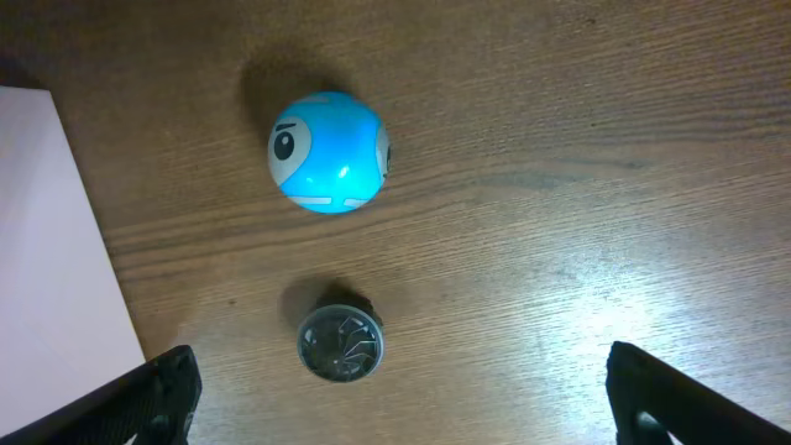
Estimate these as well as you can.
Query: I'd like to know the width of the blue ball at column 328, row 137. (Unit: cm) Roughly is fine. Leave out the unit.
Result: 6
